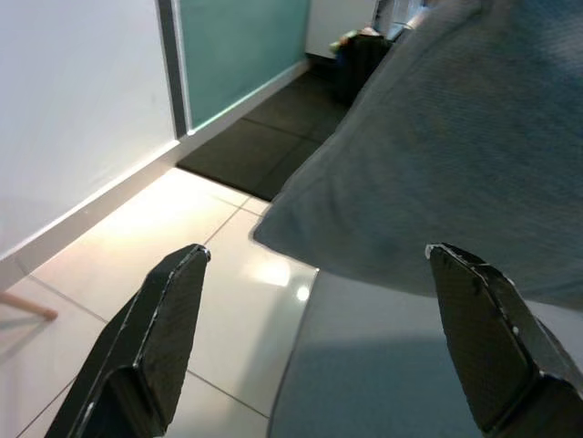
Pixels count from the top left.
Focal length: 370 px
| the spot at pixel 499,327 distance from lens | 7.6 centimetres |
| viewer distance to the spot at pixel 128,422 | 6.9 centimetres |
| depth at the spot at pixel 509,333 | 7.3 centimetres |
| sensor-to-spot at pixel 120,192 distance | 115.6 centimetres |
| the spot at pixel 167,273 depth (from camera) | 8.7 centimetres |
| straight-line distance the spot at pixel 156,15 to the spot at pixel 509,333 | 120.2 centimetres |
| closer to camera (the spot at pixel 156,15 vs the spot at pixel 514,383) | The spot at pixel 514,383 |
